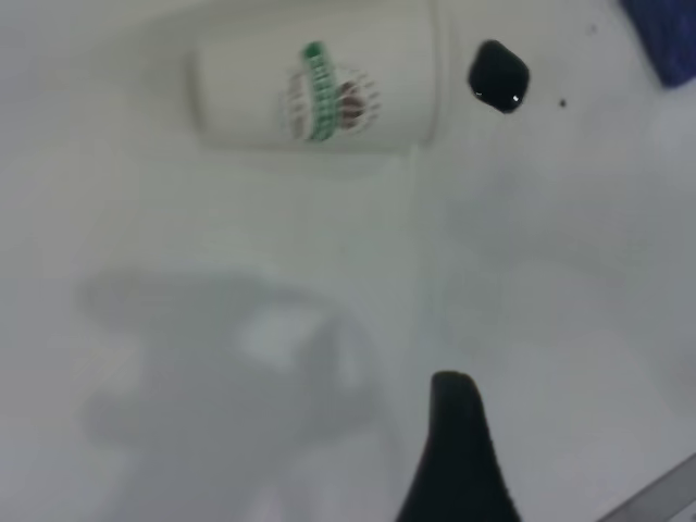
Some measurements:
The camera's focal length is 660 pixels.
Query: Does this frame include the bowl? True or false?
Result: False.
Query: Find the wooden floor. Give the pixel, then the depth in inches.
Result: This photo doesn't show any wooden floor.
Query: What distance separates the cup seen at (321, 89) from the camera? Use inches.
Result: The depth is 13.0 inches.
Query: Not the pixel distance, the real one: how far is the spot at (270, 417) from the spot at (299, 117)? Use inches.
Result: Looks like 6.7 inches.
